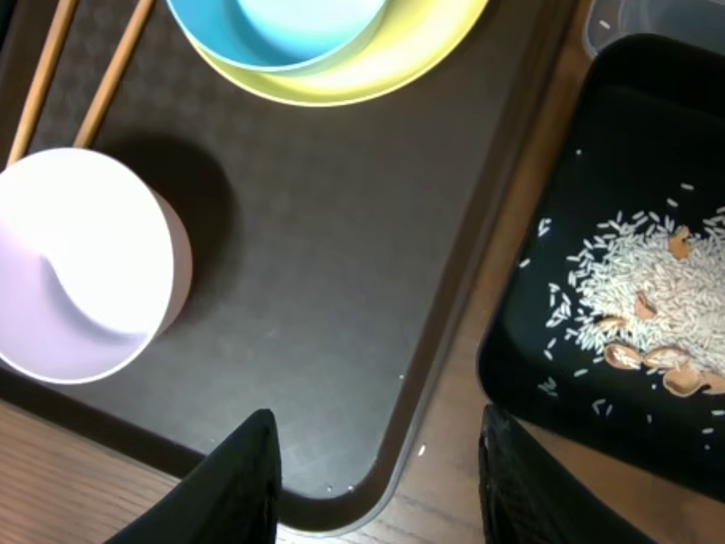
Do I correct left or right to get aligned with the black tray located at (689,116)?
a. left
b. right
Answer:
b.
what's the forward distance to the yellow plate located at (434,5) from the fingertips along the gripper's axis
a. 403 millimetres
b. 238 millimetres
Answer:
b.
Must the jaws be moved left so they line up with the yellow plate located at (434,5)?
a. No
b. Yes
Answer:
a.
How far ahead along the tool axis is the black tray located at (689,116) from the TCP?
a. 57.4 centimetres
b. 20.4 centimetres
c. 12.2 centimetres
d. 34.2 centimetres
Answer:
b.
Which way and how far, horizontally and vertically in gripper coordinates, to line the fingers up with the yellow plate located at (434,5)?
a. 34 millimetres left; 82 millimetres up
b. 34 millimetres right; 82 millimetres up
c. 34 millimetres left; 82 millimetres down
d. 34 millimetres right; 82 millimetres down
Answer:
b.
